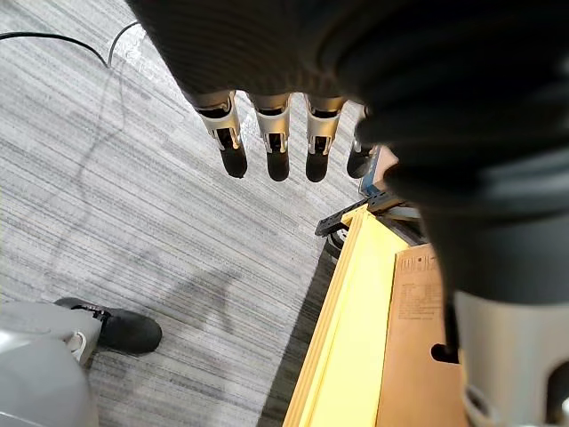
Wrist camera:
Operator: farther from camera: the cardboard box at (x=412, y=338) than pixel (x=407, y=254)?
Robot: no
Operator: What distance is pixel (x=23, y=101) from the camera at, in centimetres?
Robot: Its depth is about 53.0 centimetres.
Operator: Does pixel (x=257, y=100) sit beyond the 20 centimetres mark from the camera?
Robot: no
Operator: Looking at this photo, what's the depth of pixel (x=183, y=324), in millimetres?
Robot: Roughly 572 millimetres.
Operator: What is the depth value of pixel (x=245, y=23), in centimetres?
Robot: 5.9 centimetres.
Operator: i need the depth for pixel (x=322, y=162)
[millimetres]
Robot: I'd say 177 millimetres.
